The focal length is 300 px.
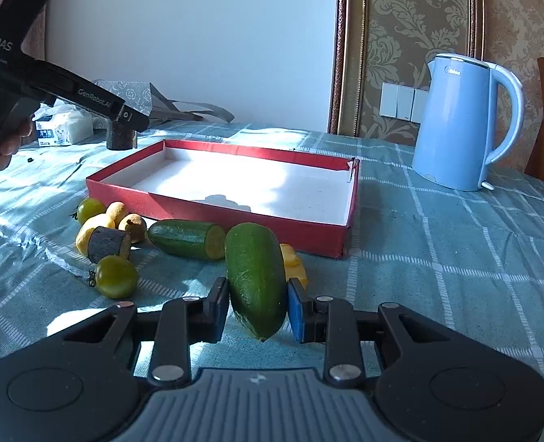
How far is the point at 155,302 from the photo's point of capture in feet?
0.689

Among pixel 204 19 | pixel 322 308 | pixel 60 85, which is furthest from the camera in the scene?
pixel 204 19

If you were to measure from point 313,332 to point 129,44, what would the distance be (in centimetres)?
113.0

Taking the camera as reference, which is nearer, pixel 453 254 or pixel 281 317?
pixel 281 317

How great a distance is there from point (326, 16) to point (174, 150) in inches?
22.62

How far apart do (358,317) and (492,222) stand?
394 mm

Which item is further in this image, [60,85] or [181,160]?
[181,160]

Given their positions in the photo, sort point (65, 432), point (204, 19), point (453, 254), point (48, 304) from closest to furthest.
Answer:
1. point (65, 432)
2. point (48, 304)
3. point (453, 254)
4. point (204, 19)

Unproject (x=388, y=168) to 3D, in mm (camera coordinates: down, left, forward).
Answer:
(-93, -209, 509)

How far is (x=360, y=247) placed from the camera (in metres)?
0.289

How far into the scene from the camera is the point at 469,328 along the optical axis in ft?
0.636

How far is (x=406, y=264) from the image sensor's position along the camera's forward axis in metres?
0.266

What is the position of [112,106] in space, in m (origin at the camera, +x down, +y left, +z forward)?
(-0.084, 0.118, 0.190)

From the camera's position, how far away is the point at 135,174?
40.7cm

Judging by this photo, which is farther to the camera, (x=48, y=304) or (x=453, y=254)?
(x=453, y=254)

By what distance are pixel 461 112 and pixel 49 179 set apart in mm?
691

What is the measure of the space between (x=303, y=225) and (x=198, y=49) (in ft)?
2.663

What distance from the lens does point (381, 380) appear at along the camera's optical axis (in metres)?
0.054

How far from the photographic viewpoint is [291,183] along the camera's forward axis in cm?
40.7

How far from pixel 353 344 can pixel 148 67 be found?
1.075m

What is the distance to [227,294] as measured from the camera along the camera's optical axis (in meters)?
0.128

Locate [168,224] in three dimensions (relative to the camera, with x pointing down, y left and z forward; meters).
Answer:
(0.004, 0.092, 0.258)

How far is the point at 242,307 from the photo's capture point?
5.01 inches
